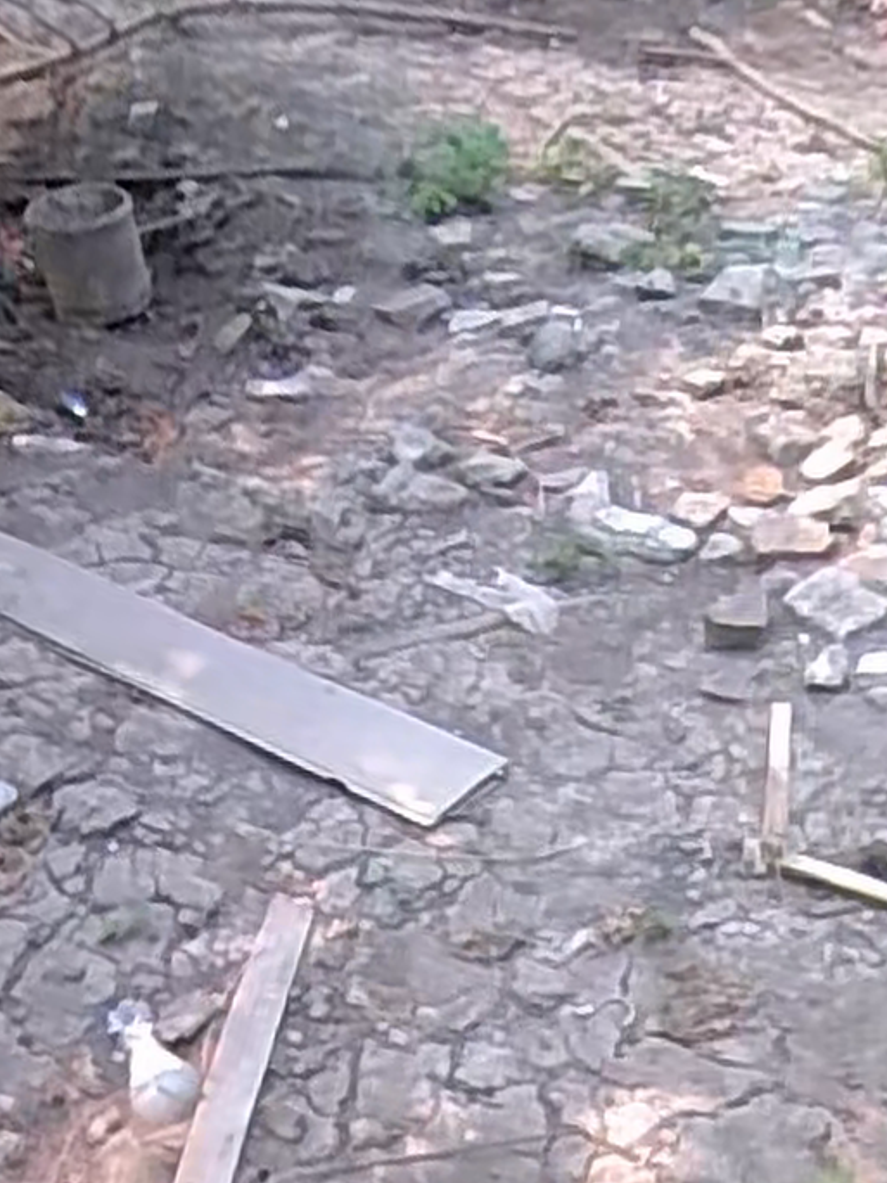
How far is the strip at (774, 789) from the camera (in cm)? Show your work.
Endpoints: (784, 702), (772, 858)
Real size ≈ 14.9 cm
Apparent size = √((784 - 772)² + (858 - 702)²) = 156 px
Focal length ≈ 1370 px
Distance = focal length × real size / apparent size = 1370 × 14.9 / 156 = 130.9 cm
